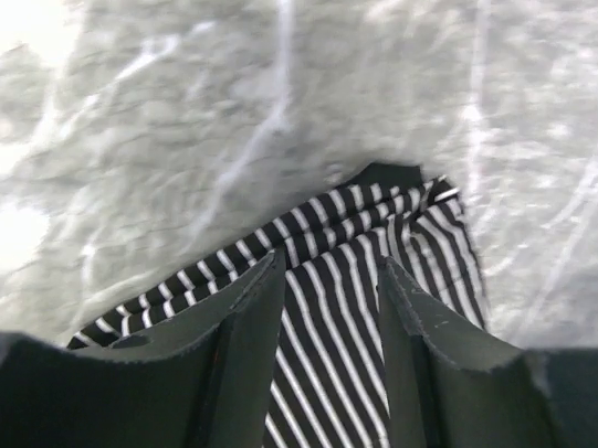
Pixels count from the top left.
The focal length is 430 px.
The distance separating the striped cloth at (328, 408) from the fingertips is 151 mm.
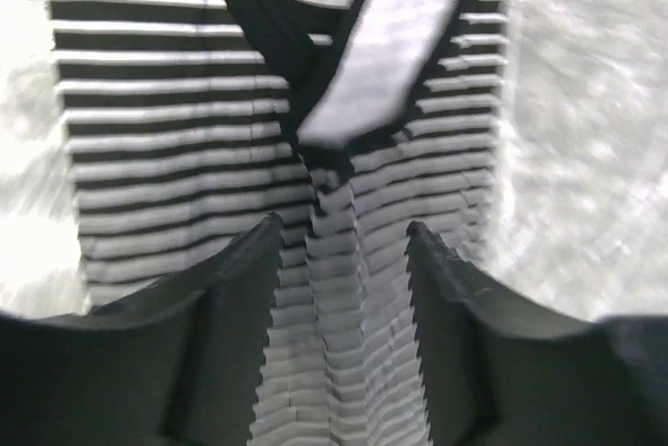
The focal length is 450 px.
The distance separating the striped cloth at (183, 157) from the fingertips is 74 mm.
